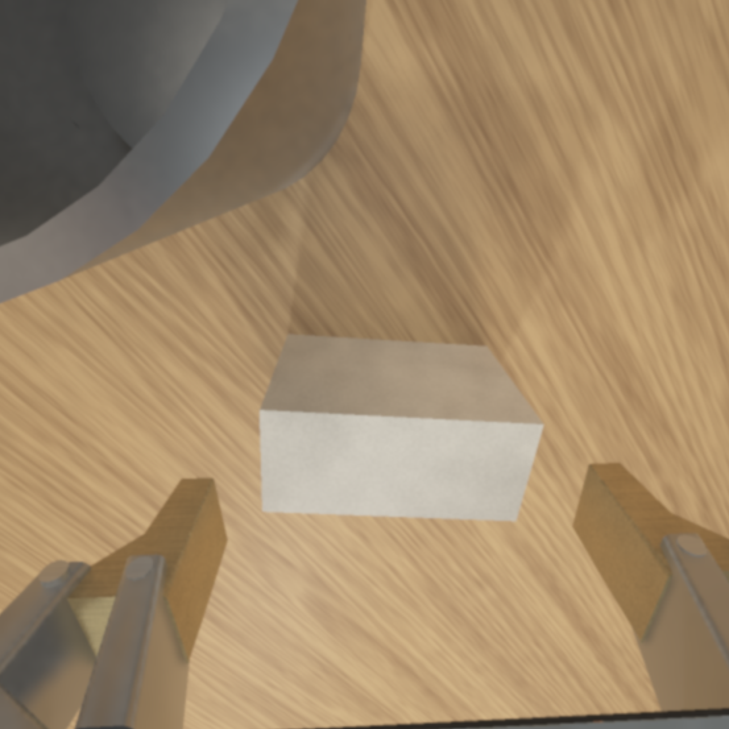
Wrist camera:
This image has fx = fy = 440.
Q: Does point column 131, row 286 fall at a range of less than 8 centimetres from the camera? (yes/no)
A: No.
Q: what is the distance from camera to point column 566, row 454 minus the distance to point column 444, row 266
A: 3.1 centimetres.
Q: What is the depth value of point column 630, row 48?
A: 11.0 centimetres.
Q: How far is the block @ column 394, row 431 located from point column 131, row 286?
A: 9.2 centimetres.
